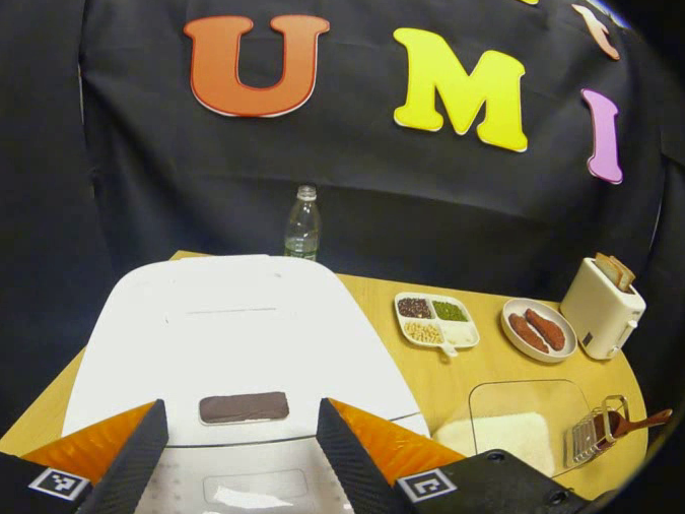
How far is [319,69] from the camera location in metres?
0.60

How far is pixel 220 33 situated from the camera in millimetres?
533

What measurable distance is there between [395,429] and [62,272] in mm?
874

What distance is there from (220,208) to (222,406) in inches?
25.96

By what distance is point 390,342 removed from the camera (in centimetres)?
52.2

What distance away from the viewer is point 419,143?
688 mm

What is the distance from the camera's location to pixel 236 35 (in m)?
0.54

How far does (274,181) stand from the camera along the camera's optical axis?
715 millimetres

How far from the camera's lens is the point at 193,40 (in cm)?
52.9

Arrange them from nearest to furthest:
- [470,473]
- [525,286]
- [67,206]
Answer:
[470,473] → [67,206] → [525,286]

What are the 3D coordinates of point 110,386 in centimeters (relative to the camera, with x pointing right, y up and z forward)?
(-13.8, -9.3, 14.7)

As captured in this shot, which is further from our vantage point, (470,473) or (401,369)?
(401,369)

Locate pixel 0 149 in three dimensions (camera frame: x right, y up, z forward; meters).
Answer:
(-0.682, 0.282, 0.349)

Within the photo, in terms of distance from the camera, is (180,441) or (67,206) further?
(67,206)

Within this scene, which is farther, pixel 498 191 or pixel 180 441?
pixel 498 191

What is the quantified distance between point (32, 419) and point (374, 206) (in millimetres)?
789

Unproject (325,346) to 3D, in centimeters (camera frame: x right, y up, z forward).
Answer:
(-1.1, -7.6, 23.6)

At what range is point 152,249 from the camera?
750 millimetres

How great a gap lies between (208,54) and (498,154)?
0.72m

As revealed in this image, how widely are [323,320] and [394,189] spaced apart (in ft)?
1.78

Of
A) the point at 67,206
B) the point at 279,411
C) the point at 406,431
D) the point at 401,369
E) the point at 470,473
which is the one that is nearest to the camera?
the point at 470,473

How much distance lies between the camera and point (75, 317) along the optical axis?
0.66 metres

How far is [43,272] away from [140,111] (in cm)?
52.3
